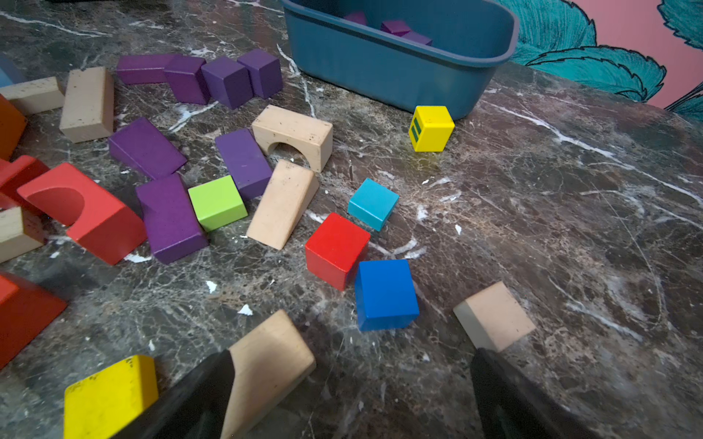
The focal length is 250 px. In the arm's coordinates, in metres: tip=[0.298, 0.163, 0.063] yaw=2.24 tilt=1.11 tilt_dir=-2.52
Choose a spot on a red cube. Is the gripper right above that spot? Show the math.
Red cube: at (335, 248)
Where the gripper would land: (340, 383)
Offset right in the image ≈ -0.007 m
Offset up in the image ≈ 0.060 m
Image right, in the arm's axes = (cos(yaw), sin(yaw)) = (cos(2.24), sin(2.24)) = (-0.620, 0.784)
Image up, in the arm's axes = (-sin(yaw), cos(yaw)) = (-0.784, -0.620)
Move = offset right × image right + offset up × image up = -0.007 × (-0.620, 0.784) + 0.060 × (-0.784, -0.620) = (-0.043, -0.043) m
Target = tip + move = (0.298, 0.163) + (-0.043, -0.043) = (0.255, 0.120) m
Distance to move = √((-0.043)² + (-0.043)²) = 0.061 m
Lined up (within 0.02 m)? 0.061 ≥ 0.02, so no
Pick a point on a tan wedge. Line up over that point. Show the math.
Tan wedge: at (265, 356)
Where the gripper would land: (340, 383)
Offset right in the image ≈ -0.037 m
Offset up in the image ≈ 0.006 m
Image right, in the arm's axes = (cos(yaw), sin(yaw)) = (cos(2.24), sin(2.24)) = (-0.620, 0.784)
Image up, in the arm's axes = (-sin(yaw), cos(yaw)) = (-0.784, -0.620)
Move = offset right × image right + offset up × image up = -0.037 × (-0.620, 0.784) + 0.006 × (-0.784, -0.620) = (0.018, -0.033) m
Target = tip + move = (0.298, 0.163) + (0.018, -0.033) = (0.316, 0.130) m
Distance to move = √(0.018² + (-0.033)²) = 0.038 m
Lined up to begin with (within 0.02 m)? 0.038 ≥ 0.02, so no
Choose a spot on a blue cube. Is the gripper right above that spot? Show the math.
Blue cube: at (386, 293)
Where the gripper would land: (340, 383)
Offset right in the image ≈ 0.022 m
Offset up in the image ≈ 0.036 m
Image right, in the arm's axes = (cos(yaw), sin(yaw)) = (cos(2.24), sin(2.24)) = (-0.620, 0.784)
Image up, in the arm's axes = (-sin(yaw), cos(yaw)) = (-0.784, -0.620)
Move = offset right × image right + offset up × image up = 0.022 × (-0.620, 0.784) + 0.036 × (-0.784, -0.620) = (-0.042, -0.005) m
Target = tip + move = (0.298, 0.163) + (-0.042, -0.005) = (0.256, 0.158) m
Distance to move = √((-0.042)² + (-0.005)²) = 0.042 m
Lined up (within 0.02 m)? 0.042 ≥ 0.02, so no
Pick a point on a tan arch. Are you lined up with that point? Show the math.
Tan arch: at (292, 132)
Where the gripper would land: (340, 383)
Offset right in the image ≈ -0.045 m
Offset up in the image ≈ 0.157 m
Image right, in the arm's axes = (cos(yaw), sin(yaw)) = (cos(2.24), sin(2.24)) = (-0.620, 0.784)
Image up, in the arm's axes = (-sin(yaw), cos(yaw)) = (-0.784, -0.620)
Move = offset right × image right + offset up × image up = -0.045 × (-0.620, 0.784) + 0.157 × (-0.784, -0.620) = (-0.095, -0.133) m
Target = tip + move = (0.298, 0.163) + (-0.095, -0.133) = (0.203, 0.030) m
Distance to move = √((-0.095)² + (-0.133)²) = 0.163 m
Lined up (within 0.02 m)? 0.163 ≥ 0.02, so no
